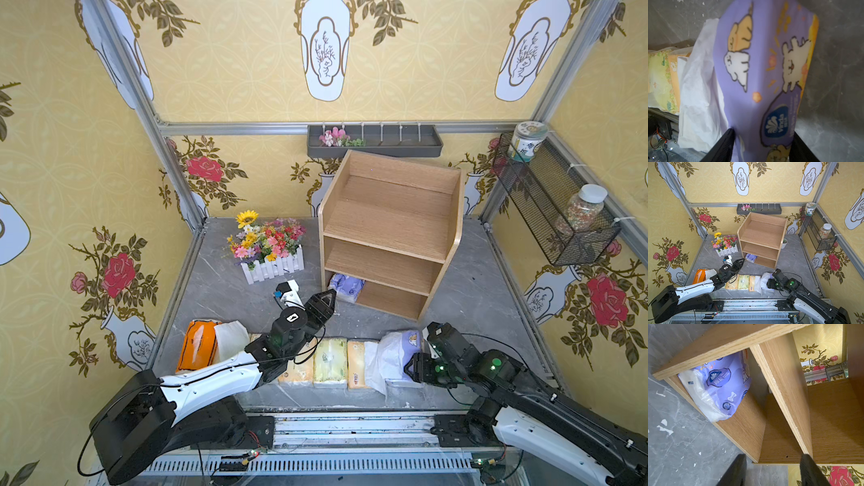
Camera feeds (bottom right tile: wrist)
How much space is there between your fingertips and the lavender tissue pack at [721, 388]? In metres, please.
0.16
